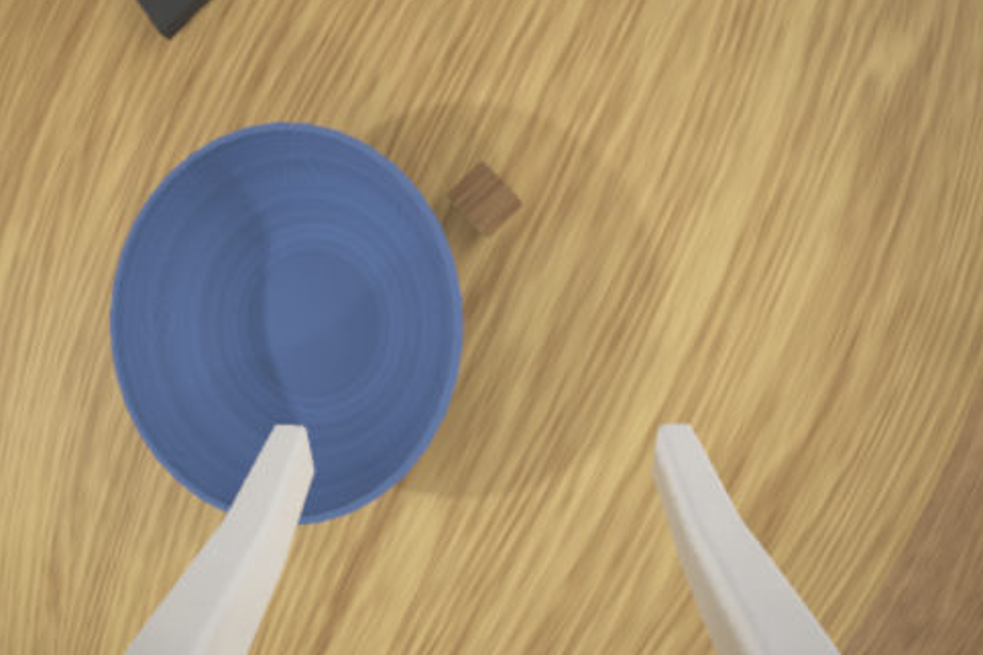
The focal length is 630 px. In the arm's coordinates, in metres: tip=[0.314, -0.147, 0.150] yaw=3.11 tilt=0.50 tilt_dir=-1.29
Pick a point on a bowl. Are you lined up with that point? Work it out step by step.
Bowl: at (287, 316)
Spot straight below the gripper: (530, 391)
Offset right in the picture ≈ -0.100 m
Offset up in the picture ≈ 0.029 m
Picture right, in the arm's axes = (cos(yaw), sin(yaw)) = (cos(3.11), sin(3.11)) = (-1.000, 0.032)
Picture up, in the arm's axes = (-sin(yaw), cos(yaw)) = (-0.032, -1.000)
Move = offset right × picture right + offset up × picture up = -0.100 × (-1.000, 0.032) + 0.029 × (-0.032, -1.000) = (0.099, -0.032) m
Goal = tip + move = (0.314, -0.147) + (0.099, -0.032) = (0.413, -0.179) m
Length of the move = √(0.099² + (-0.032)²) = 0.104 m
Lined up (within 0.02 m)? 0.104 ≥ 0.02, so no
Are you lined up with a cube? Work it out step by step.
Cube: at (485, 200)
Spot straight below the gripper: (530, 391)
Offset right in the picture ≈ -0.014 m
Offset up in the picture ≈ 0.071 m
Picture right, in the arm's axes = (cos(yaw), sin(yaw)) = (cos(3.11), sin(3.11)) = (-1.000, 0.032)
Picture up, in the arm's axes = (-sin(yaw), cos(yaw)) = (-0.032, -1.000)
Move = offset right × picture right + offset up × picture up = -0.014 × (-1.000, 0.032) + 0.071 × (-0.032, -1.000) = (0.012, -0.071) m
Goal = tip + move = (0.314, -0.147) + (0.012, -0.071) = (0.326, -0.218) m
Length of the move = √(0.012² + (-0.071)²) = 0.072 m
Lined up (within 0.02 m)? 0.072 ≥ 0.02, so no
